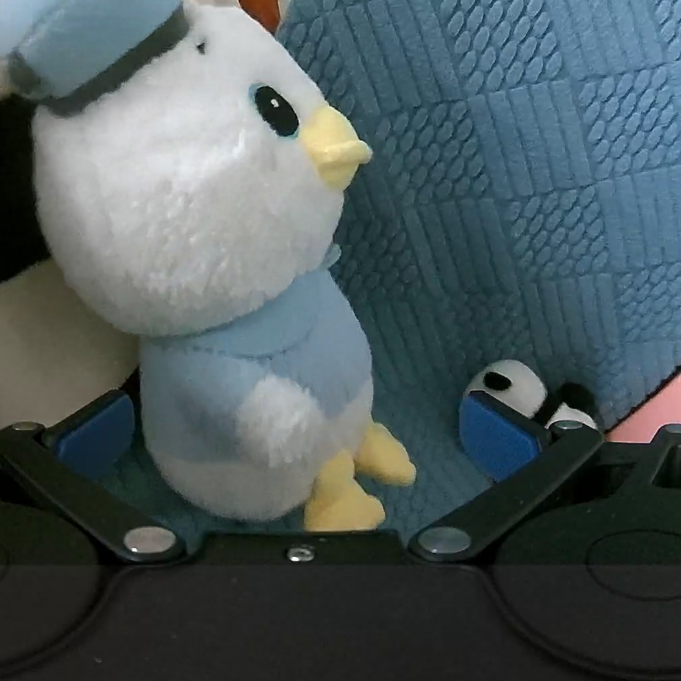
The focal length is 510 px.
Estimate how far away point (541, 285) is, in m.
0.314
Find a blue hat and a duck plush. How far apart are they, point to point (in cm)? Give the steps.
Blue hat: at (90, 4), depth ≈ 12.2 cm
Duck plush: at (195, 165), depth ≈ 14.5 cm
Offset in the image plane ≈ 5.5 cm
Depth offset = 14.5 − 12.2 = 2.3 cm
Distance = √(offset in the image plane² + depth offset²) = √(5.5² + 2.3²) = 6.0 cm
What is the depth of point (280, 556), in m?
0.062
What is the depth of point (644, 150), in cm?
24.9
